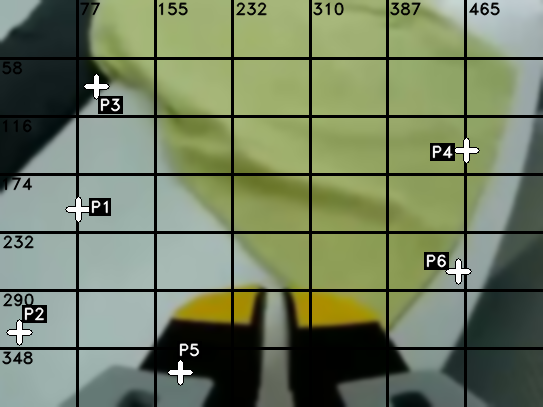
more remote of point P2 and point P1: point P1
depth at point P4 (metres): 0.213
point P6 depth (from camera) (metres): 0.173
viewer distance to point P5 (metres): 0.073
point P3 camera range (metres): 0.213
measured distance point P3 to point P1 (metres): 0.093
